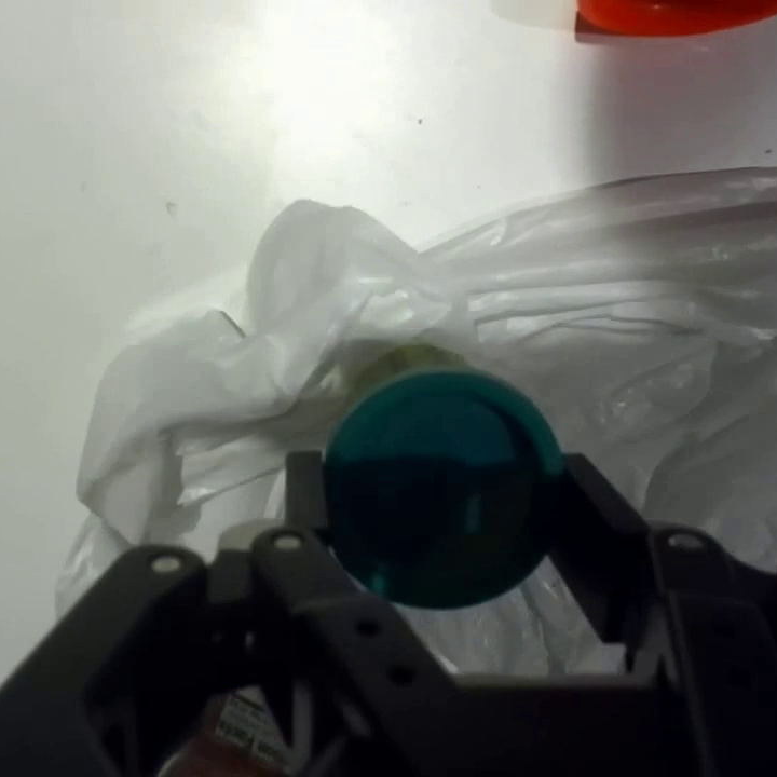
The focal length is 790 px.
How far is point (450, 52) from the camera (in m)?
0.217
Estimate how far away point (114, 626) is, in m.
0.102
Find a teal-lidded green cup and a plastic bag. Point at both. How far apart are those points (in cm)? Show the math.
Teal-lidded green cup: at (442, 454), depth ≈ 16.0 cm
Plastic bag: at (686, 303), depth ≈ 18.4 cm
Offset across the image ≈ 7.0 cm
Depth offset = 18.4 − 16.0 = 2.4 cm
Distance = √(offset across the image² + depth offset²) = √(7.0² + 2.4²) = 7.4 cm
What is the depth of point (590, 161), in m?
0.217
